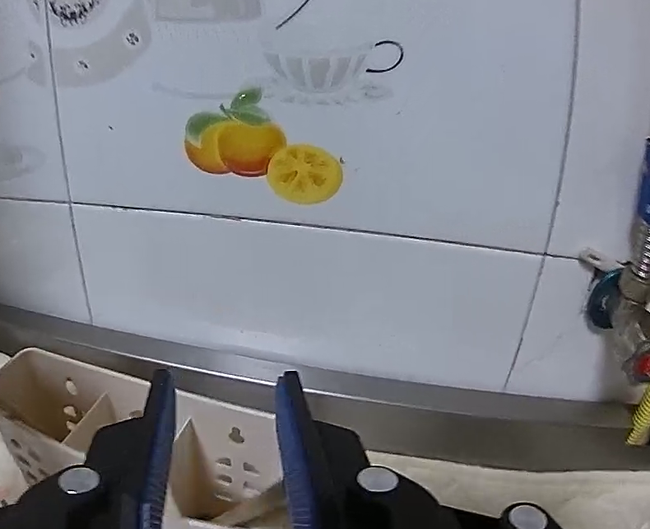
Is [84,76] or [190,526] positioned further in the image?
[84,76]

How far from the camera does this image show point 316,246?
32.1cm

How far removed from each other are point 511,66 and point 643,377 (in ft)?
0.600

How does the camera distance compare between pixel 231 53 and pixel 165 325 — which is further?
pixel 165 325

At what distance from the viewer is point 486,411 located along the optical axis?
13.06 inches

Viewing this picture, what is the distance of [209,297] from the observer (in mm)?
354

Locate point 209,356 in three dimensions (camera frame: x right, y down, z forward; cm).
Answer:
(-8.5, 6.9, 36.7)

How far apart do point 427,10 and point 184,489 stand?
314 mm

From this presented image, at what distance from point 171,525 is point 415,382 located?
191 millimetres

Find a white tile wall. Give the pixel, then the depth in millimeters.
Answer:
(304, 276), 333 millimeters

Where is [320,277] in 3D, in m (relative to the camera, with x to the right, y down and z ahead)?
(-0.003, 0.008, 0.330)

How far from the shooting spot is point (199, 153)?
304 millimetres

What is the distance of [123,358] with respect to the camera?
36.0 centimetres

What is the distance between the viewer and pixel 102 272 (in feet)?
1.186

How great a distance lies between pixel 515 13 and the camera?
237 mm

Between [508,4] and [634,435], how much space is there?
11.99 inches

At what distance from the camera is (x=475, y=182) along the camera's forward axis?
11.20 inches

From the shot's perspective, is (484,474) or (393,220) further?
(484,474)
